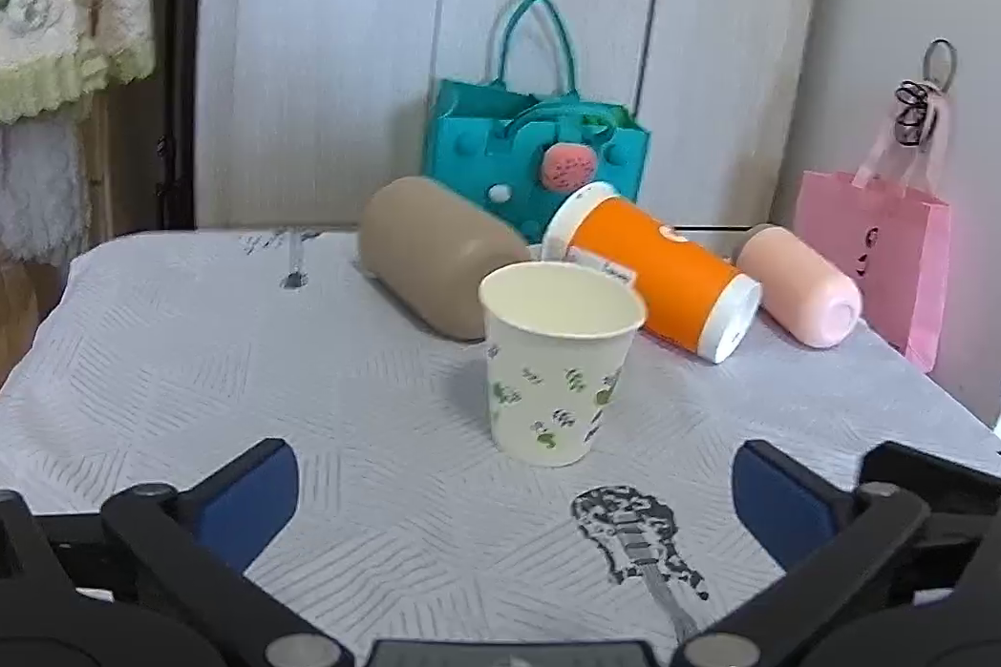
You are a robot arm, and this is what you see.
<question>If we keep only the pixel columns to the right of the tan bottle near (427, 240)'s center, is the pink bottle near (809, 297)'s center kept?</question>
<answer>yes</answer>
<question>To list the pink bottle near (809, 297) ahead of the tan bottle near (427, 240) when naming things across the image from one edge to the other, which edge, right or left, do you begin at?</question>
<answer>right</answer>
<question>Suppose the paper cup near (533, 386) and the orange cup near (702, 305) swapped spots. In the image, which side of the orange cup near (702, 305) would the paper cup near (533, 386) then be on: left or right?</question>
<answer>right</answer>
